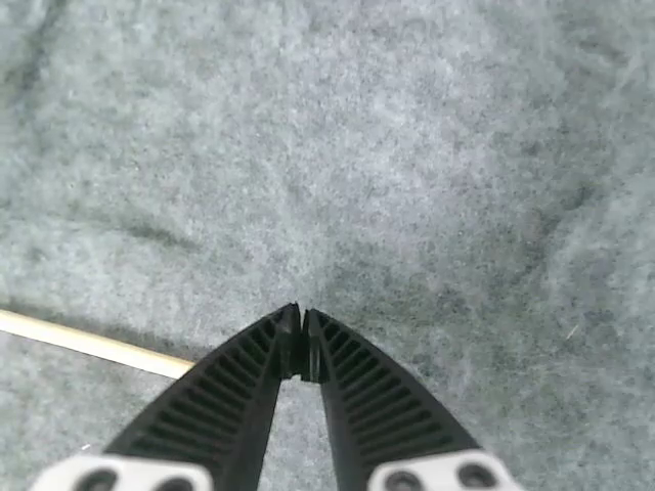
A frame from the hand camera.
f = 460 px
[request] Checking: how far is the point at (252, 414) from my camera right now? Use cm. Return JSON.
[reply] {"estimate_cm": 8.9}
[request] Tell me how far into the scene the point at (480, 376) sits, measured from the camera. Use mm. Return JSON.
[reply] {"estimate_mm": 141}
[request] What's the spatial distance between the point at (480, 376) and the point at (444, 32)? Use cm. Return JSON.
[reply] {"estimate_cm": 10.6}
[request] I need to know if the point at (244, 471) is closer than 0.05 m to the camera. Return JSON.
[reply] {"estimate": false}
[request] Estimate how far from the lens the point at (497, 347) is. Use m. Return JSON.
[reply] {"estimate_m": 0.141}
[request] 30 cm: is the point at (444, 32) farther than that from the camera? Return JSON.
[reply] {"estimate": false}
